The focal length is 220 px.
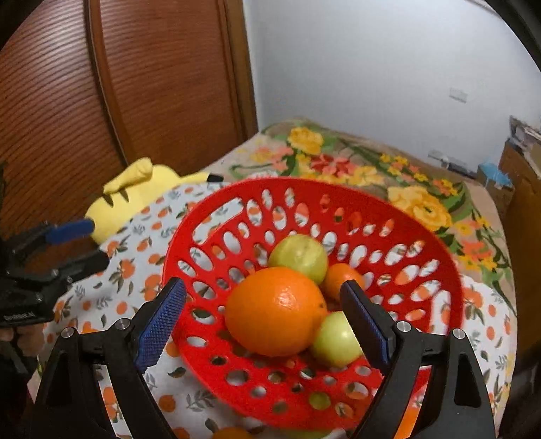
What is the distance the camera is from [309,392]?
4.78 inches

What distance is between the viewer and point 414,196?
2.578ft

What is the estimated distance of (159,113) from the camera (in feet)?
2.463

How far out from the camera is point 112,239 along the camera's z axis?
1.087 feet

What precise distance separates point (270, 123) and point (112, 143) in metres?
1.834

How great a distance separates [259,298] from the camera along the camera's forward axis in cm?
14.7

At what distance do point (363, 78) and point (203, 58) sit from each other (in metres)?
1.353

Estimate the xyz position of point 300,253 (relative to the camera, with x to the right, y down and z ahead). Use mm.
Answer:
(29, 33, 209)

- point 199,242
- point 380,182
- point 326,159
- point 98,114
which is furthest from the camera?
point 326,159

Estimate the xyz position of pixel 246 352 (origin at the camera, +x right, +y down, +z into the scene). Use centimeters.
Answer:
(-2.0, 11.6, 16.4)

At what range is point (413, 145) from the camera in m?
1.582

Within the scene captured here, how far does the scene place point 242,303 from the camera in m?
0.151

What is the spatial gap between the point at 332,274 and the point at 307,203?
88mm

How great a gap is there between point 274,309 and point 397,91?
198.4 cm

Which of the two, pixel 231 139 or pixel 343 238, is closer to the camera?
pixel 343 238

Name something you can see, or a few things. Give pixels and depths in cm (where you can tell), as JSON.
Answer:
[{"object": "large orange", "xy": [276, 311], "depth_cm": 13.9}, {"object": "red basket", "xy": [212, 230]}]

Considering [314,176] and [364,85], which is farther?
[364,85]

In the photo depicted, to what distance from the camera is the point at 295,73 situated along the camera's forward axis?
5.570 ft
